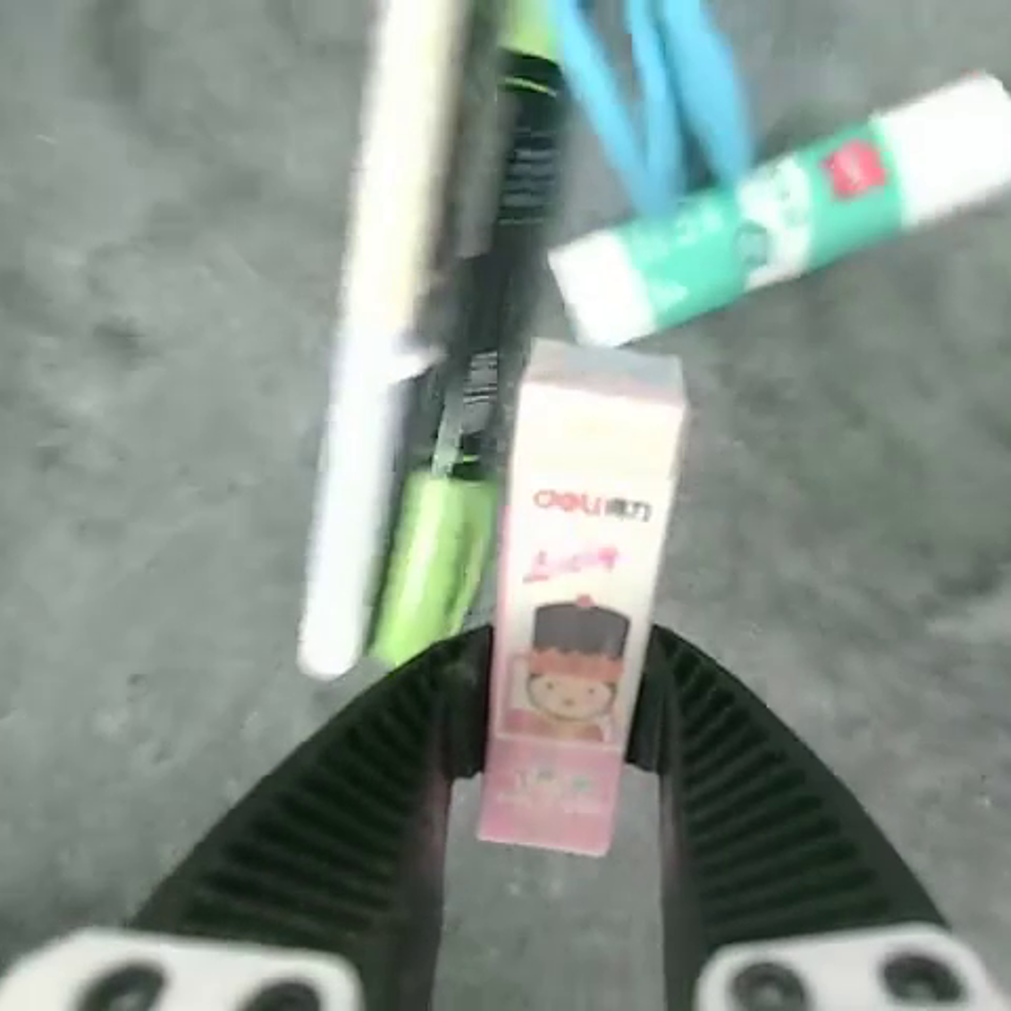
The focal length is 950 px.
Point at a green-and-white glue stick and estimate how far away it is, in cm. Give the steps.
Location: (788, 201)
Endpoints: (772, 161), (816, 268)
Size in the image = sqrt((816 - 772)^2 + (268 - 161)^2) = 116 px
Actual size: about 1.9 cm
Depth = focal length * actual size / size in the image = 950 * 1.9 / 116 = 15.6 cm
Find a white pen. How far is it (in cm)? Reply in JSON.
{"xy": [378, 359], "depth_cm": 16.8}
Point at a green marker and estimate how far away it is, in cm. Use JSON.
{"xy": [462, 466], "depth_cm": 17.7}
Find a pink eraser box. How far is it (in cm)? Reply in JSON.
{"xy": [567, 611], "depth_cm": 11.8}
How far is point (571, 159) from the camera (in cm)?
16.7
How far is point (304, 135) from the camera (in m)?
0.163
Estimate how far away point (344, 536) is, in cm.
17.7
